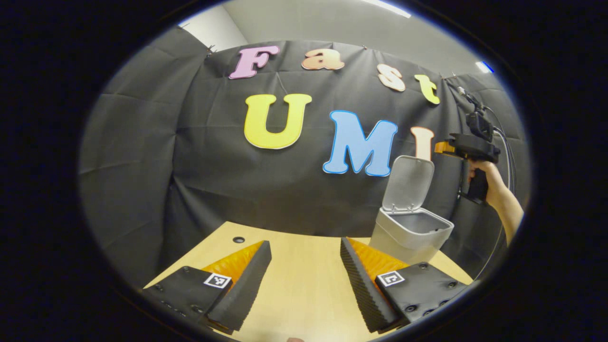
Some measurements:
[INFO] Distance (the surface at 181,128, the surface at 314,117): 74.3 centimetres
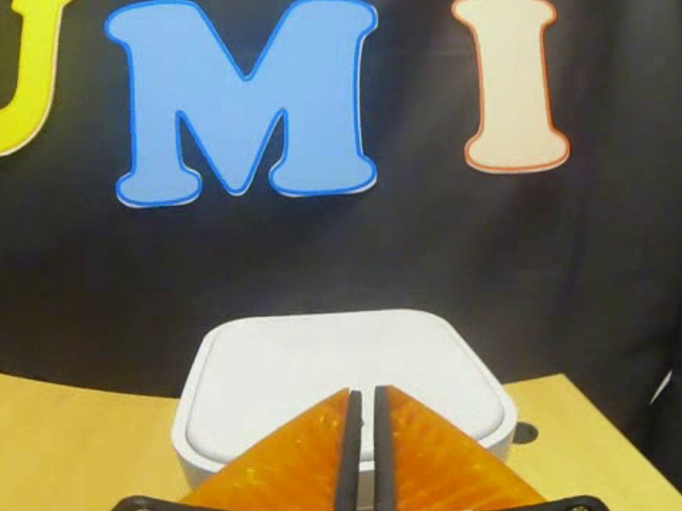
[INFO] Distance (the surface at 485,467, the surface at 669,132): 73.7 centimetres
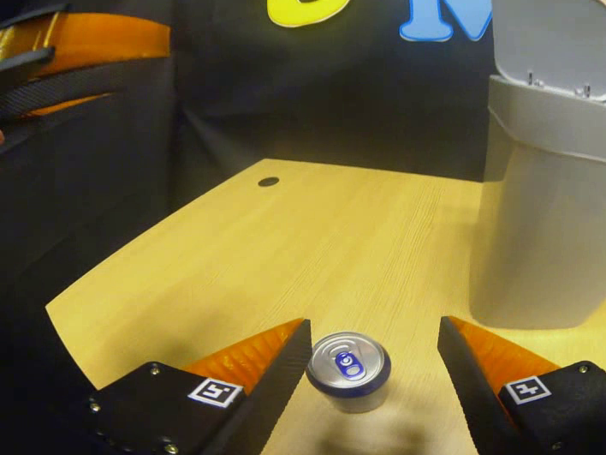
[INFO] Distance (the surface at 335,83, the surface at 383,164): 25.0 centimetres
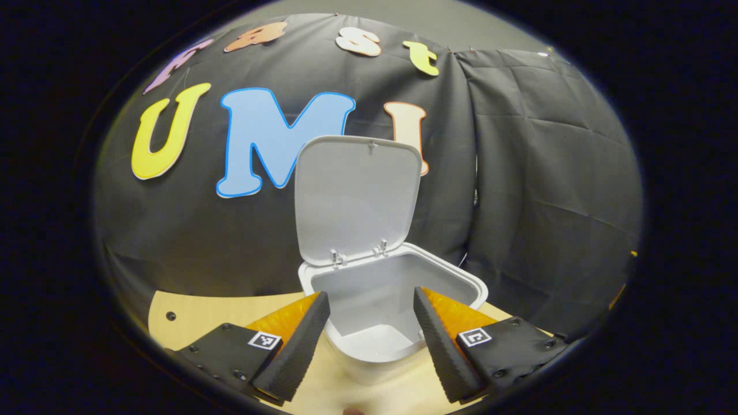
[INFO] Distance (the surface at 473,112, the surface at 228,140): 103.1 centimetres
